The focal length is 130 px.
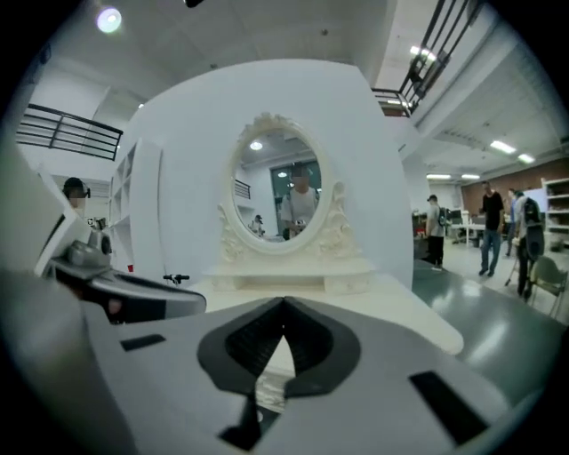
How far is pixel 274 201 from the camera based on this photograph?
65.5 centimetres

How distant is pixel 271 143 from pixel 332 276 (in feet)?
2.160

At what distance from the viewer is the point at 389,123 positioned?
1.582ft

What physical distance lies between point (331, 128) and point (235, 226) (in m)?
0.667

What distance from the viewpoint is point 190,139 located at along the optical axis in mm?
701

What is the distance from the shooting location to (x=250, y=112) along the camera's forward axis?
0.597 m

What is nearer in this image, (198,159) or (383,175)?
(383,175)

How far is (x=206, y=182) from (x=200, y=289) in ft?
1.902

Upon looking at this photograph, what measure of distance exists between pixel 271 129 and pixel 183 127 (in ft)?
2.568

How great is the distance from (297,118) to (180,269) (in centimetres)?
115.4

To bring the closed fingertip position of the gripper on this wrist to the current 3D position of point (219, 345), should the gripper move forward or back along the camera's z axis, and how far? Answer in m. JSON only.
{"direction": "back", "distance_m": 0.066}

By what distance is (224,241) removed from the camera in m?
0.649

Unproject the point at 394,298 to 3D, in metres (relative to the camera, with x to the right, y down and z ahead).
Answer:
(0.337, 0.213, 0.327)

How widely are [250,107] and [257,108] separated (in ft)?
0.166

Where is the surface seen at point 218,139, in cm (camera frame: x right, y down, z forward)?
(-40.1, -53.5, 64.7)

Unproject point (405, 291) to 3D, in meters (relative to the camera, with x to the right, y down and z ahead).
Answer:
(0.400, 0.205, 0.340)

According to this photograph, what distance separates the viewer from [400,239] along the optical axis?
504 mm

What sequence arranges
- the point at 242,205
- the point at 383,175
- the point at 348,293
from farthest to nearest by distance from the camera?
the point at 242,205 > the point at 383,175 > the point at 348,293

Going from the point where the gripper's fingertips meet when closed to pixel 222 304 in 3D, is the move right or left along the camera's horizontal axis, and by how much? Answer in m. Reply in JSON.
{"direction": "left", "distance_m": 0.231}

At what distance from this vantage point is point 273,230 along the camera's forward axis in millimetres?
653

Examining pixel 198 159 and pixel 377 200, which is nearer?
pixel 377 200

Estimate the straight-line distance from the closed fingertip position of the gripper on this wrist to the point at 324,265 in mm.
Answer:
432

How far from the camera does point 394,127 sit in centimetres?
48.9

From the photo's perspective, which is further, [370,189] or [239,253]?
[239,253]

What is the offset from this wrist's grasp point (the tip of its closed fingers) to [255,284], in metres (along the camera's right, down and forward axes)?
(-0.138, 0.200, 0.483)

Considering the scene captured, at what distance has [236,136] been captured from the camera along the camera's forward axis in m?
0.618

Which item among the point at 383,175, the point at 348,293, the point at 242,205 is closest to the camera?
the point at 348,293
